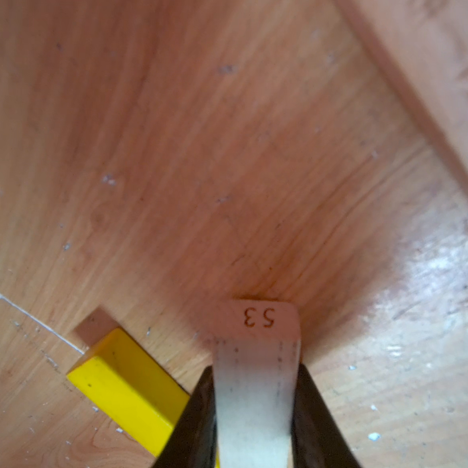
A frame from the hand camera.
[request] How far must I translate sideways so my jaws align with the yellow block?
[reply] 5.5 centimetres to the left
[request] What depth does the camera see the yellow block at?
[reply] 10.3 centimetres
